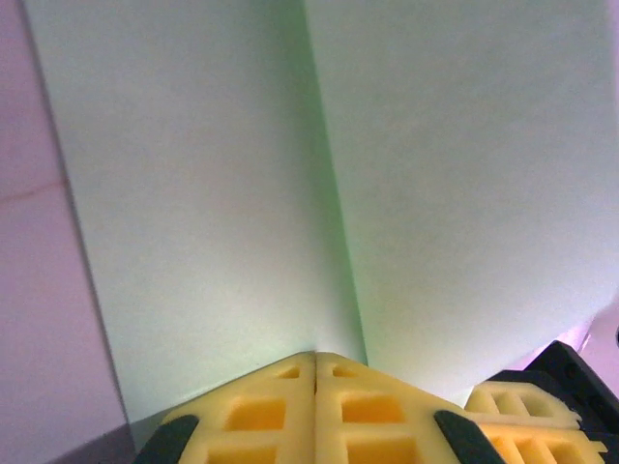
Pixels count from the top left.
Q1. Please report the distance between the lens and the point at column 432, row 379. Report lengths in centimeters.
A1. Close to 13.1 cm.

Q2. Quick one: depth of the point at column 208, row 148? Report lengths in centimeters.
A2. 6.6 cm, roughly.

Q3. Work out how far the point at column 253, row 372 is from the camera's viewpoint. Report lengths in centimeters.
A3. Roughly 8.0 cm.

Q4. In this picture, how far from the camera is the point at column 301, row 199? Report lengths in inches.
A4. The camera is 3.2 in from the point at column 301, row 199.

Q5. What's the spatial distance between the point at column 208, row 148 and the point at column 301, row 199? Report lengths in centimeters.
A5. About 2.3 cm, straight-line.

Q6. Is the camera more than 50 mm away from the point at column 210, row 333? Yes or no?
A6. yes

